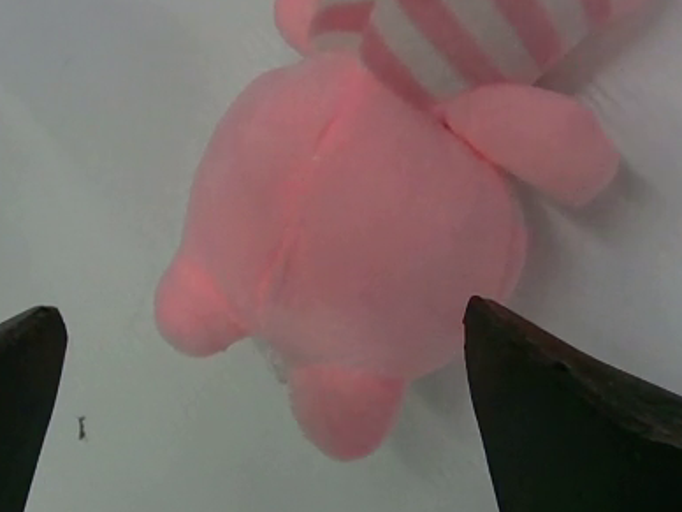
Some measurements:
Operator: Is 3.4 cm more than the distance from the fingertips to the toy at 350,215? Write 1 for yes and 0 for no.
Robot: 0
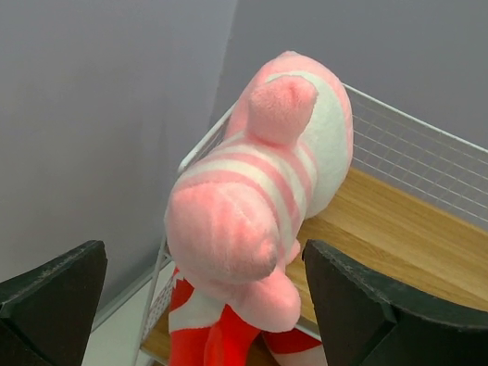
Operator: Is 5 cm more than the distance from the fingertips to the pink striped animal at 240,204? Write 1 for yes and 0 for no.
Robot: 1
